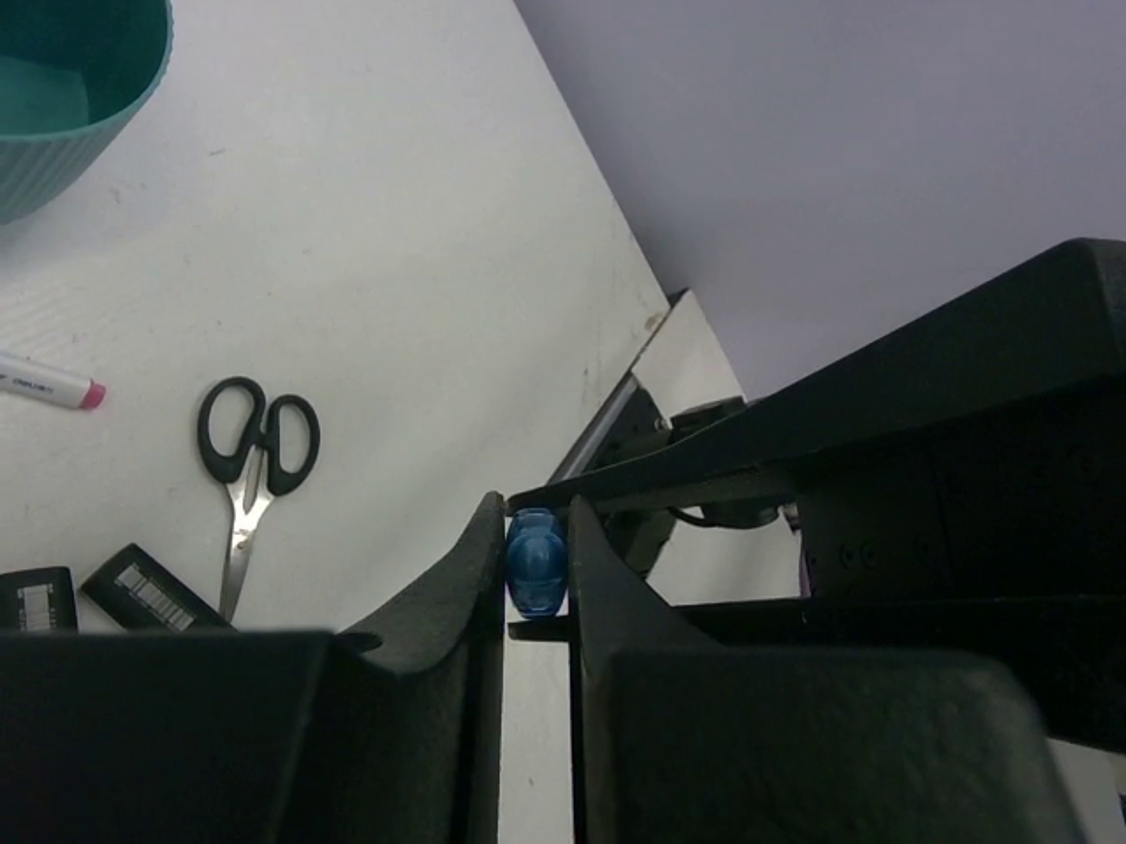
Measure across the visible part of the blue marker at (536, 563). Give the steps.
True span ~ 2.2 cm
Edges: (536, 509), (536, 619)
Apparent span = 619 - 509 = 110 px
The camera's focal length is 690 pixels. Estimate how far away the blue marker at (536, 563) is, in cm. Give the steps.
Distance = focal length * true span / apparent span = 690 * 2.2 / 110 = 13.8 cm
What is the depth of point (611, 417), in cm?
57.1
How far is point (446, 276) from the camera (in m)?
0.463
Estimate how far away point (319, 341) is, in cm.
36.9
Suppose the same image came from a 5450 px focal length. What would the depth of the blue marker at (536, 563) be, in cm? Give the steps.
Distance = focal length * true span / apparent span = 5450 * 2.2 / 110 = 109.0 cm
